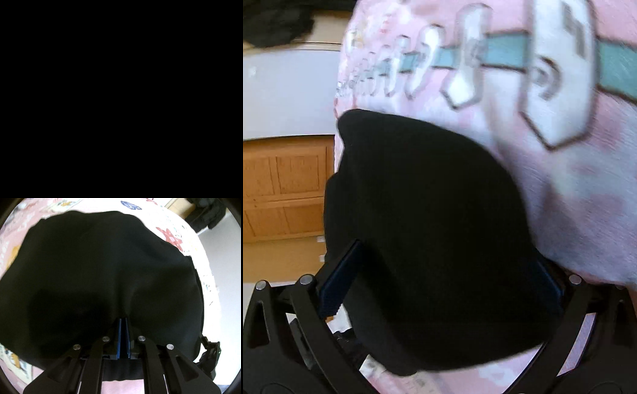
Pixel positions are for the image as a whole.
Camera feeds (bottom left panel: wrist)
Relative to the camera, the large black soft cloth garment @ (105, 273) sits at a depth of 5.2in.
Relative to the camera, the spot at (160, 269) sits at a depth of 6.5in.
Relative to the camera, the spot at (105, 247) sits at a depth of 5.4in.
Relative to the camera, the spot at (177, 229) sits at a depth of 15.9in.
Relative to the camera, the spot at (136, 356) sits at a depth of 2.7in.
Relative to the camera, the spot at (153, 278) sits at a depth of 6.2in.
